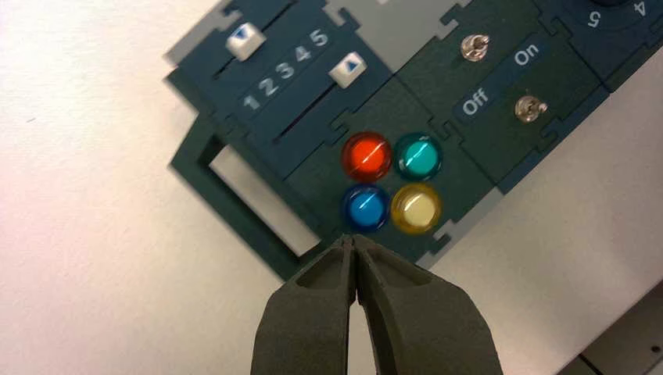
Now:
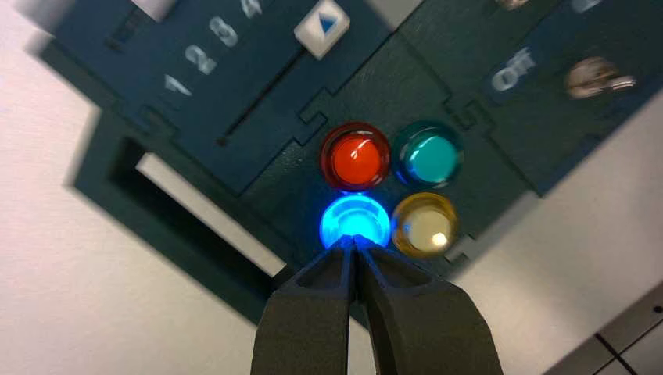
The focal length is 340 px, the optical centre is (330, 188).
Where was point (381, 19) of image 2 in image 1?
[386, 66]
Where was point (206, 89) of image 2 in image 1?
[270, 107]
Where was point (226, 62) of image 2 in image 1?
[285, 90]
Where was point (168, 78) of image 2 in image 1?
[247, 99]
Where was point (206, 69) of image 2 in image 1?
[272, 94]
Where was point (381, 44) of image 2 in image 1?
[385, 82]
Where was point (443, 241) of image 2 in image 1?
[431, 222]
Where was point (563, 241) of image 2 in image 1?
[542, 256]
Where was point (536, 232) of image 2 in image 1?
[518, 247]
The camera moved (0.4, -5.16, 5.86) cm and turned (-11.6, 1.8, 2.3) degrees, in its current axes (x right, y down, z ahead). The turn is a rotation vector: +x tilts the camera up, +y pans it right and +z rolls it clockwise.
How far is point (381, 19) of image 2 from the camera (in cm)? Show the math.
Match in image 1: (386, 66)
Lens distortion: small
With the camera's turn undone = (386, 66) rotated by (11.6, -1.8, -2.3) degrees = (373, -20)
Parallax in y = -20 - 19 = -39 px
Pixels from centre = -20 - 188 = -208 px
Depth = (focal length × move down - pixels from centre × move ahead) / parallax = (340 × (-5.16) - (-208) × 5.86) / (-39) = (-1754.4 - (-1218.88)) / (-39) = -535.52 / (-39) = 13.7 cm
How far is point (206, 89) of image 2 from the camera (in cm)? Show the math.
Match in image 1: (270, 107)
Lens distortion: small
With the camera's turn undone = (270, 107) rotated by (11.6, -1.8, -2.3) degrees = (249, 32)
Parallax in y = 32 - 89 = -57 px
Pixels from centre = 32 - 188 = -156 px
Depth = (focal length × move down - pixels from centre × move ahead) / parallax = (340 × (-5.16) - (-156) × 5.86) / (-57) = (-1754.4 - (-914.16)) / (-57) = -840.24 / (-57) = 14.7 cm
